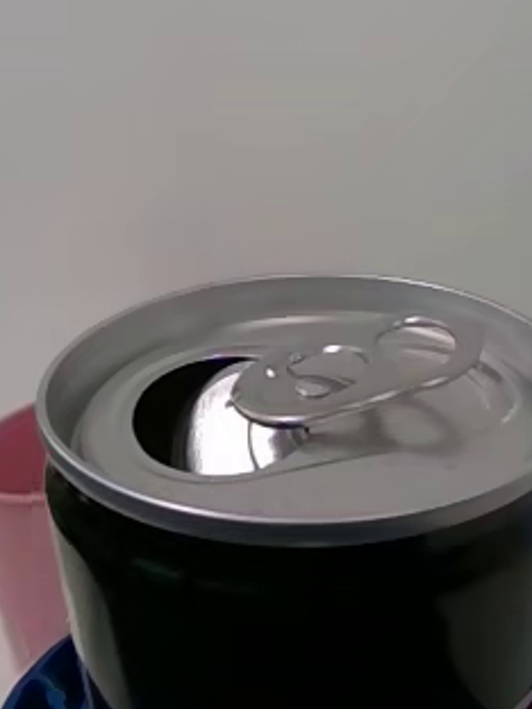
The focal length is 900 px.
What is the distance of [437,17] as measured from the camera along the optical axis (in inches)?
14.90

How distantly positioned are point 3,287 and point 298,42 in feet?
1.257

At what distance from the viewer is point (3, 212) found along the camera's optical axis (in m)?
0.688

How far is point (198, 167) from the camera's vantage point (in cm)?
51.6

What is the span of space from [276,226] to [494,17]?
0.558 feet

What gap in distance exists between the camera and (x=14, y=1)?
586 mm

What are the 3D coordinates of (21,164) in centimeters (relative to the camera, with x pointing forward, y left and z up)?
(64.7, 17.5, 13.6)

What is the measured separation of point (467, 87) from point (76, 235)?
0.333 m

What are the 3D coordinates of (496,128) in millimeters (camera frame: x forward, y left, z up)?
(376, -99, 97)

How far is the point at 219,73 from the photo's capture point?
0.480 meters

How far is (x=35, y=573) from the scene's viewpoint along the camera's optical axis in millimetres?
475

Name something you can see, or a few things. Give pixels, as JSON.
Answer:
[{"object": "can", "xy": [310, 603]}]

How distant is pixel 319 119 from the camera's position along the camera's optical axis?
44.2cm

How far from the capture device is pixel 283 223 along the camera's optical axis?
484mm
